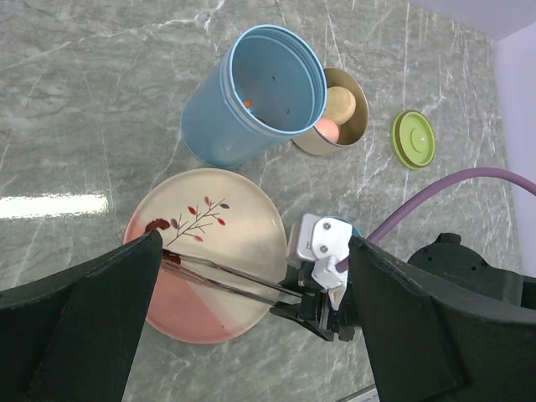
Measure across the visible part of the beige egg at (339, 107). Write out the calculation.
Physical size ≈ 5.5 cm
Opposite edges: (337, 124), (343, 87)
Size in the image = √((343 - 337)² + (124 - 87)²) = 37 px
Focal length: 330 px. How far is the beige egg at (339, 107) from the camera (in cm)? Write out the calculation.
Depth = focal length × physical size / size in the image = 330 × 5.5 / 37 = 49.1 cm
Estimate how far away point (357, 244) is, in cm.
13.7
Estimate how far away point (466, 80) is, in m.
0.76
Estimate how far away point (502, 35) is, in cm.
84.6
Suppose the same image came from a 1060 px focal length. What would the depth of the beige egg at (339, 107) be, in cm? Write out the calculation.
Depth = focal length × physical size / size in the image = 1060 × 5.5 / 37 = 157.6 cm
